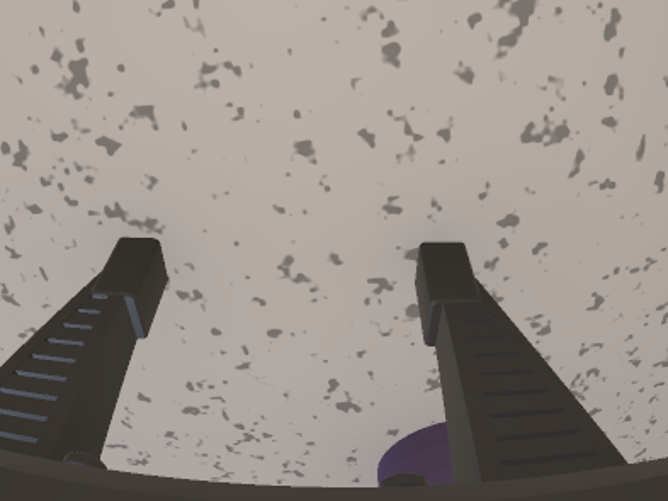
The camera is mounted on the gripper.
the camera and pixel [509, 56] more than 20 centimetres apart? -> No
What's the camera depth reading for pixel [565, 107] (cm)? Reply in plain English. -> From the viewpoint of this photo, pixel [565, 107] is 9.6 centimetres away.
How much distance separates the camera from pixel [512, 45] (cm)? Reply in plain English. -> From the viewpoint of this photo, pixel [512, 45] is 8.9 centimetres away.
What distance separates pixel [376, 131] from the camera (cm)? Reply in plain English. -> From the lens, pixel [376, 131] is about 9.9 centimetres away.
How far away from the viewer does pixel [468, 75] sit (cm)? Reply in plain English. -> Pixel [468, 75] lies at roughly 9.3 centimetres from the camera.
